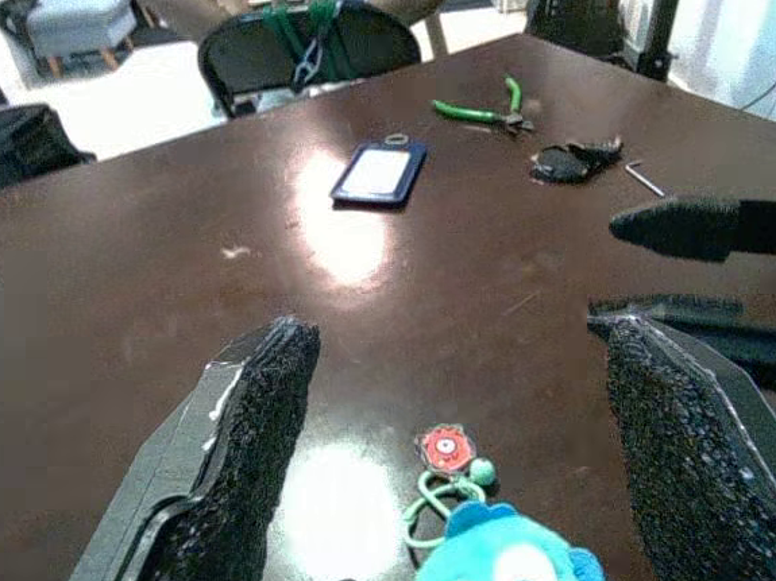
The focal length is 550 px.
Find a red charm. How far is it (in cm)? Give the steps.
Pixel: (448, 450)
Edge pixels: (424, 461), (469, 439)
Apparent size = √((469 − 424)² + (461 − 439)²) = 50 px
True size ≈ 2.6 cm
Depth = focal length × true size / apparent size = 550 × 2.6 / 50 = 28.6 cm
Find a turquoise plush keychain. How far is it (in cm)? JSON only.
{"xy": [493, 552], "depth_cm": 21.1}
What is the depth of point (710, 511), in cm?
7.1
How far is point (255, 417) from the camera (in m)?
0.08
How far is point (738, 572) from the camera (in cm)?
6.6
